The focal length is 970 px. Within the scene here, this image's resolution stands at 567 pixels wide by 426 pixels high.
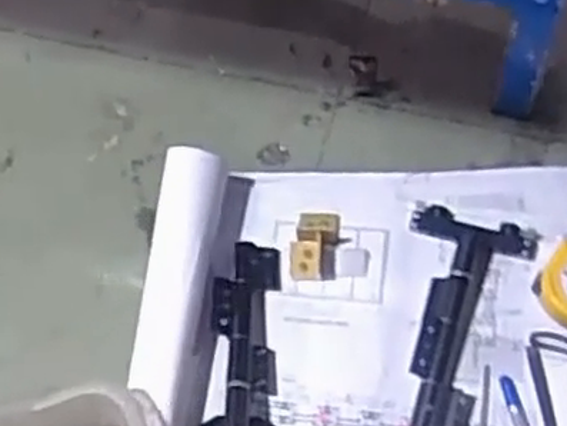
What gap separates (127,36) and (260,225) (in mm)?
263

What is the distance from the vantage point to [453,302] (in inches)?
32.04

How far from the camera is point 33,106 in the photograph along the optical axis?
0.954 meters

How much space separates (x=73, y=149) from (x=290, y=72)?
22.6 cm

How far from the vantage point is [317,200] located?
88.5cm

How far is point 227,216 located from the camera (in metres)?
0.903

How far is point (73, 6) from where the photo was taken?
3.283ft

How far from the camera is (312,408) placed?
0.808 m

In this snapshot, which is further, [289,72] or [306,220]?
[289,72]

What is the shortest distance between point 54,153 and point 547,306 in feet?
1.572

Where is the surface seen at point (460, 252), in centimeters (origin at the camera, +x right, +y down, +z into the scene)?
(15.4, 3.4, 84.4)

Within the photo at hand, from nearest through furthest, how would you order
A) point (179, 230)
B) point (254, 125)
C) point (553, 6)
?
point (553, 6) → point (179, 230) → point (254, 125)

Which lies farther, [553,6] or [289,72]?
[289,72]

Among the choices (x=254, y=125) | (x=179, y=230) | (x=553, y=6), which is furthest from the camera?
(x=254, y=125)

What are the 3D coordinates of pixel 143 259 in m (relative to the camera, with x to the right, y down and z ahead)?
(-0.128, 0.043, 0.883)

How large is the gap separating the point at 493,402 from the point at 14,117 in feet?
1.726

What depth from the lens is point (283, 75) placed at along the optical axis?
95.7 cm

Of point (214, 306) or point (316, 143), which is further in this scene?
point (316, 143)

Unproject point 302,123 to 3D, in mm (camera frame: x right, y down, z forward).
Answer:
(18, -86, 929)

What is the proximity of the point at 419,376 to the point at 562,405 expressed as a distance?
11.7 cm

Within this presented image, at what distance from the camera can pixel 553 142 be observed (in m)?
0.902

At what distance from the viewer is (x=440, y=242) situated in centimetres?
85.7

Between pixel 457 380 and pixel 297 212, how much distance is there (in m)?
0.205
